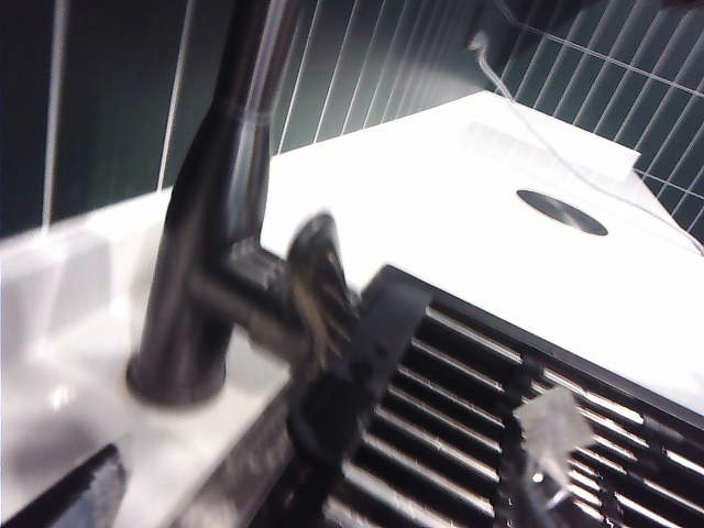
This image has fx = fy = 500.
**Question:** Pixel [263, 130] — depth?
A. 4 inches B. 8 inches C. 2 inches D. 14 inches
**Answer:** B. 8 inches

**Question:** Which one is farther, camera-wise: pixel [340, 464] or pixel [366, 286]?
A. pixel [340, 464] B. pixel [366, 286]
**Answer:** B. pixel [366, 286]

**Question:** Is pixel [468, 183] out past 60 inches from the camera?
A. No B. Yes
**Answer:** A. No

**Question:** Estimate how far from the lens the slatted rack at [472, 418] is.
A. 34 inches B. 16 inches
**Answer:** B. 16 inches

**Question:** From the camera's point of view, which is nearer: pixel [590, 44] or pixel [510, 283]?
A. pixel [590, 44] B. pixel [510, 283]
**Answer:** B. pixel [510, 283]

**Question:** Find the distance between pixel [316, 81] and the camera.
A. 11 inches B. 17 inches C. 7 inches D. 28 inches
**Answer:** B. 17 inches

